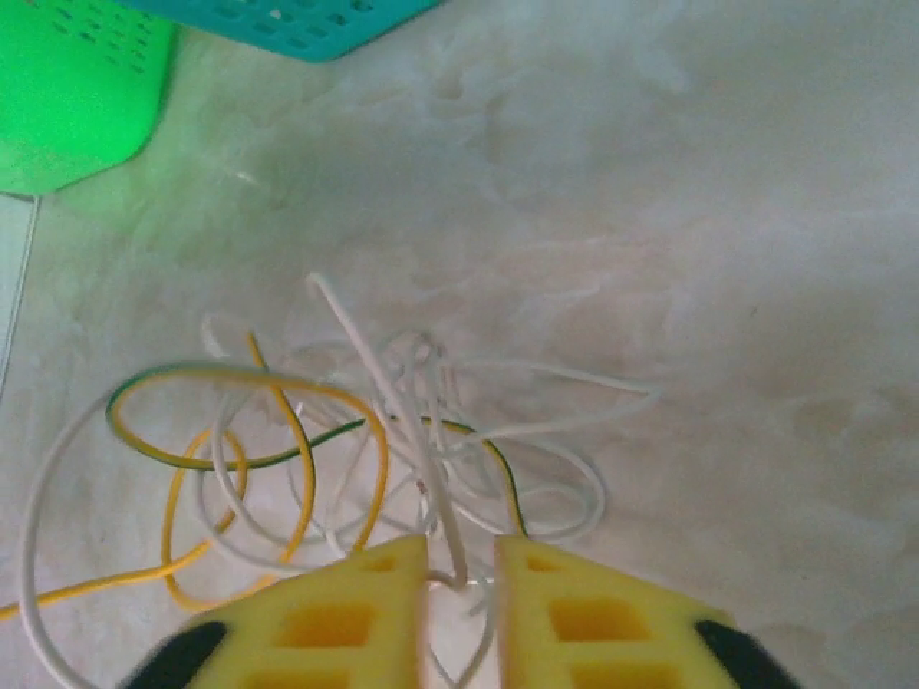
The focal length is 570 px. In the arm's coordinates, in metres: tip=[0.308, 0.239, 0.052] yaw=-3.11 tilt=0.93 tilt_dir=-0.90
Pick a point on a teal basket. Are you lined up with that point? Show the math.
Teal basket: at (308, 29)
Spot straight below the gripper: (579, 544)
Error right in the picture ~ -0.075 m
Error up in the picture ~ 0.162 m
Picture right, in the arm's axes = (cos(yaw), sin(yaw)) = (cos(-3.11), sin(-3.11)) = (-1.000, -0.032)
Picture up, in the arm's axes = (-sin(yaw), cos(yaw)) = (0.032, -1.000)
Move = error right * picture right + error up * picture up = -0.075 * (-1.000, -0.032) + 0.162 * (0.032, -1.000) = (0.080, -0.160) m
Goal = tip + move = (0.308, 0.239) + (0.080, -0.160) = (0.388, 0.079) m
Distance to move = sqrt(0.080**2 + (-0.160)**2) = 0.179 m
Lined up (within 0.02 m)? 0.179 >= 0.02, so no
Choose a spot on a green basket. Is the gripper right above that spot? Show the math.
Green basket: at (84, 63)
Spot straight below the gripper: (579, 544)
Error right in the picture ~ -0.218 m
Error up in the picture ~ 0.210 m
Picture right, in the arm's axes = (cos(yaw), sin(yaw)) = (cos(-3.11), sin(-3.11)) = (-1.000, -0.032)
Picture up, in the arm's axes = (-sin(yaw), cos(yaw)) = (0.032, -1.000)
Move = error right * picture right + error up * picture up = -0.218 * (-1.000, -0.032) + 0.210 * (0.032, -1.000) = (0.225, -0.203) m
Goal = tip + move = (0.308, 0.239) + (0.225, -0.203) = (0.533, 0.036) m
Distance to move = sqrt(0.225**2 + (-0.203)**2) = 0.303 m
Lined up (within 0.02 m)? 0.303 >= 0.02, so no
